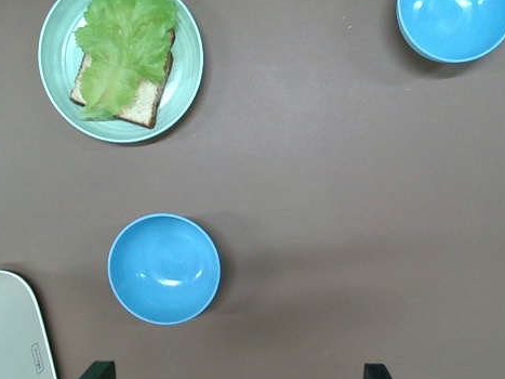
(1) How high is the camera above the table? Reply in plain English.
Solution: The camera is 539 mm above the table.
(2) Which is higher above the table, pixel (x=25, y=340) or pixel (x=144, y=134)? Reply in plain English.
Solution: Of pixel (x=25, y=340) and pixel (x=144, y=134), pixel (x=25, y=340) is higher.
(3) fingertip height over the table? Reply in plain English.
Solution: To bring its tips level with the table, the hand must descend 382 mm.
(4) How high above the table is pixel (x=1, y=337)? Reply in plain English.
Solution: Relative to the table, the height of pixel (x=1, y=337) is 100 mm.
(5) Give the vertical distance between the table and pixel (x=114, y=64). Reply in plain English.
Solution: Measured up from the table, pixel (x=114, y=64) is at 33 mm.
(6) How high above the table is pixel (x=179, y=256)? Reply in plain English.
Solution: Pixel (x=179, y=256) is 15 mm above the table.
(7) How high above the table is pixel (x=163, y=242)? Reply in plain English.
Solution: Pixel (x=163, y=242) is 18 mm above the table.
